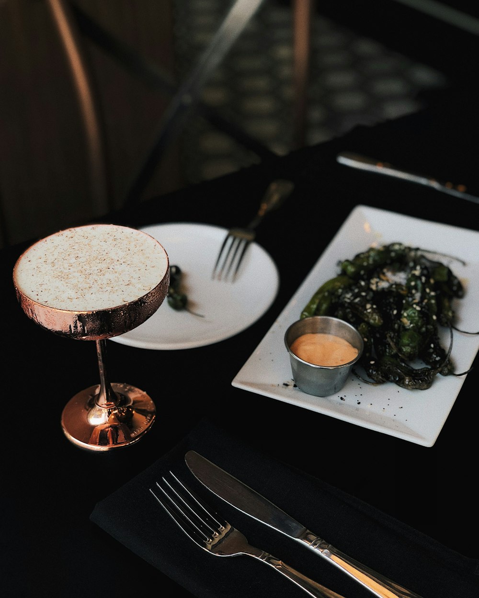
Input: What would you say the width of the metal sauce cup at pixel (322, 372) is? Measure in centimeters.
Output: Around 5.8 centimeters across.
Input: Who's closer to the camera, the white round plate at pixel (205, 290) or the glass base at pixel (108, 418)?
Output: The nearer one is the glass base.
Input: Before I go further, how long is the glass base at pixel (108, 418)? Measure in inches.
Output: I'd put the glass base at pixel (108, 418) at 2.6 inches.
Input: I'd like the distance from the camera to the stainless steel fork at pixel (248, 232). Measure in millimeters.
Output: About 902 millimeters from the camera.
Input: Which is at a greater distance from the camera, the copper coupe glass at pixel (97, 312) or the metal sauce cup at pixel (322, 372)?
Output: Looks like the metal sauce cup.
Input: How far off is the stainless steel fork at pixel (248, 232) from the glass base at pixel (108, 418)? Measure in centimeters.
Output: Somewhere around 25.5 centimeters.
